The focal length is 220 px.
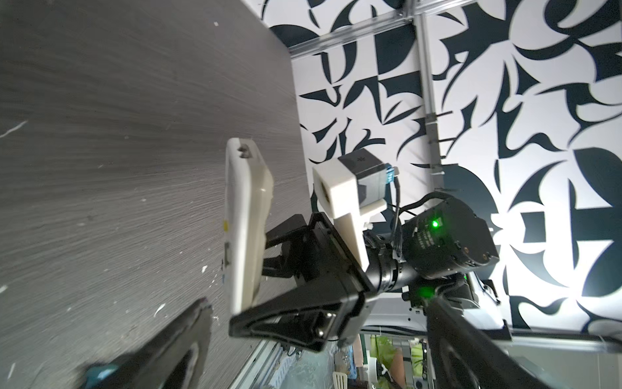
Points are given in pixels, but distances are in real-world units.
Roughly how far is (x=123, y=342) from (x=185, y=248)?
0.360 ft

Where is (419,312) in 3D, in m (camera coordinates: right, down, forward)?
(0.235, 0.236, 0.481)

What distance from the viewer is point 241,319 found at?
0.481 feet

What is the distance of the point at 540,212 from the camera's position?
2.188ft

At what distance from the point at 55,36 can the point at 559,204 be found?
109.9cm

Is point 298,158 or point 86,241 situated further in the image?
point 298,158

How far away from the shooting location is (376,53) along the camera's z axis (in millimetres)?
748

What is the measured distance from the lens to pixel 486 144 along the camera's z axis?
68.7cm

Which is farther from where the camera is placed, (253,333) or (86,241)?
(86,241)

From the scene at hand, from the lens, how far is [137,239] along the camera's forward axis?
0.27m

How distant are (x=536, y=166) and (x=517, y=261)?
288 millimetres

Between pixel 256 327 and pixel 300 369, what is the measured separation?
22.79 inches

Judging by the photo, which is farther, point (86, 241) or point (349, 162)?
point (86, 241)

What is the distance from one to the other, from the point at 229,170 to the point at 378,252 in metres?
0.16

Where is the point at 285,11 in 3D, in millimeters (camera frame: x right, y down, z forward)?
(-73, -499, 626)

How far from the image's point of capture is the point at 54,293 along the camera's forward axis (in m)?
0.20

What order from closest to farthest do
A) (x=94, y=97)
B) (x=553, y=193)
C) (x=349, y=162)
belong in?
1. (x=349, y=162)
2. (x=94, y=97)
3. (x=553, y=193)

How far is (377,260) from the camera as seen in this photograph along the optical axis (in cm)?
20.6

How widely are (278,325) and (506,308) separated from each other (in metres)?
0.92

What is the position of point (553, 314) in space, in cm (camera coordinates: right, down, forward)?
(77.0, 35.6, 69.6)

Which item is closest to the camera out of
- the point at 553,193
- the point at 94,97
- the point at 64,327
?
the point at 64,327

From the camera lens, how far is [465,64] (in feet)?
2.21

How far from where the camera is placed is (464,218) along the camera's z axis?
0.599 feet
